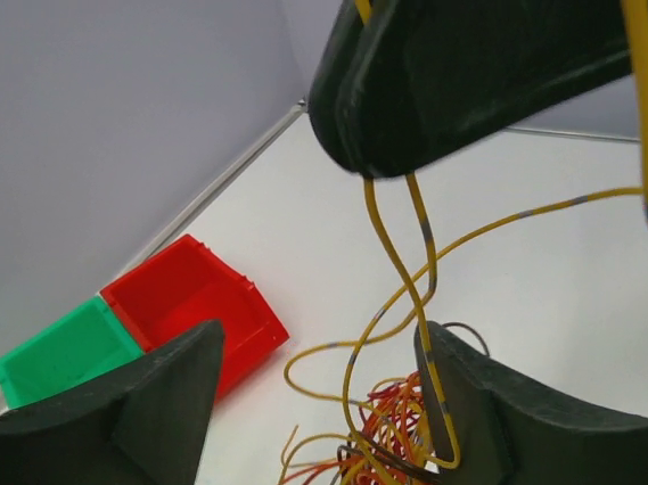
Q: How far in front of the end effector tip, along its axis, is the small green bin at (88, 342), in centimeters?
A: 17.8 cm ahead.
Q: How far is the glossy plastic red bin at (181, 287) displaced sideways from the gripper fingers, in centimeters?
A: Estimate: 18.3 cm left.
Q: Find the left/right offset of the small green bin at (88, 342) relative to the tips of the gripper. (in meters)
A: Maybe 0.272 m left.
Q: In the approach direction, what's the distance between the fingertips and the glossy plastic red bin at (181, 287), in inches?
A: 10.1 in in the pointing direction.
